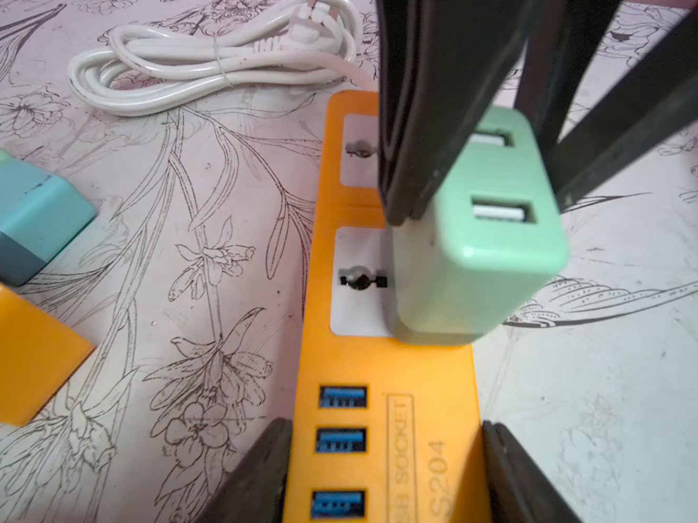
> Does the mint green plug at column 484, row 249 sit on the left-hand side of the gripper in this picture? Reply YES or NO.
NO
